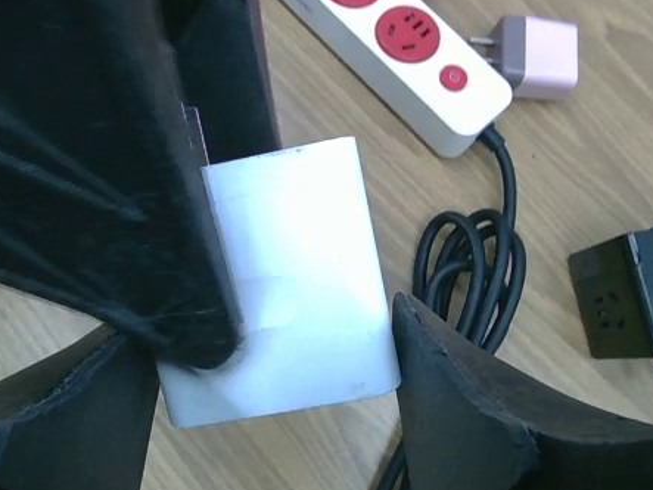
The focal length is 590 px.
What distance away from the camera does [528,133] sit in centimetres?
34.5

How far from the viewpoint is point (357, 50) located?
1.064ft

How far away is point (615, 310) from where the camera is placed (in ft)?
0.948

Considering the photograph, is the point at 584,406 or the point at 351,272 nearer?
the point at 584,406

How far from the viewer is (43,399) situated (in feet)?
0.272

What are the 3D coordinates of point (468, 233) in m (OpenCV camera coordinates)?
(0.071, -0.006, 0.296)

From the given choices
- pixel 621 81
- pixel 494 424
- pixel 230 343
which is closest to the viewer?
pixel 494 424

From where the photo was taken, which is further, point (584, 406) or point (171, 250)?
point (171, 250)

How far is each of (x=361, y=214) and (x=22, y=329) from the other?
0.252 meters

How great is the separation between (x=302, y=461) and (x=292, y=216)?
0.700 ft

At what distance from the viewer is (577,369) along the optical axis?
31.9 cm

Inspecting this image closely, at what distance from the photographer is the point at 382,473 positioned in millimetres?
301

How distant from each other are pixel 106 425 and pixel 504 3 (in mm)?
350

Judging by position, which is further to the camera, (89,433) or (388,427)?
(388,427)

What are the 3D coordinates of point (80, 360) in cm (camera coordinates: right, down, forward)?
(-4.3, 2.0, 9.9)

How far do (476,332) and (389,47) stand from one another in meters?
0.155

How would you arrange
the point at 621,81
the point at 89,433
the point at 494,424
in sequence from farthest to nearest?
the point at 621,81
the point at 89,433
the point at 494,424

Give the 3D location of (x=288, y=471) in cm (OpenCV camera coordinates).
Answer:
(-2.0, 11.5, 29.8)

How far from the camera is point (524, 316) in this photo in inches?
12.71

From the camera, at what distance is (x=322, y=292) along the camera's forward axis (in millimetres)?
122

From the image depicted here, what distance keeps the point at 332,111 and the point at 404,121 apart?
0.139ft

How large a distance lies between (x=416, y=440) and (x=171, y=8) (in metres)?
0.117

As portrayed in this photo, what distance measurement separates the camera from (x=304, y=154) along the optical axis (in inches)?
4.71
